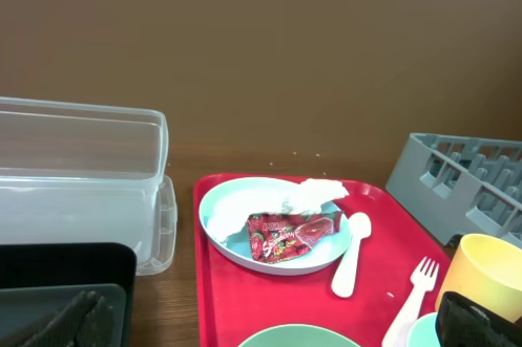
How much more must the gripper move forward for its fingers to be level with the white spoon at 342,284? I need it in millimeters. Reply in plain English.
In the pointing direction, the distance still to close between the jaws and the white spoon at 342,284 is 195 mm.
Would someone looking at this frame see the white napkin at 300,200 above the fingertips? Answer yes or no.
Yes.
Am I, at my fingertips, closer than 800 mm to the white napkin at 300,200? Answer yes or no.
yes
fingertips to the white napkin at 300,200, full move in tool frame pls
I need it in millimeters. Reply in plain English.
The fingertips will meet the white napkin at 300,200 after a gripper-frame move of 32 mm right, 126 mm down and 303 mm forward.
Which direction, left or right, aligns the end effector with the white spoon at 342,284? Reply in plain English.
Relative to the gripper, the white spoon at 342,284 is on the right.
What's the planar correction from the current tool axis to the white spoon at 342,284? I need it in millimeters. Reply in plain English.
To line the gripper up with the white spoon at 342,284 in its own frame, it should move 69 mm right and 165 mm down.
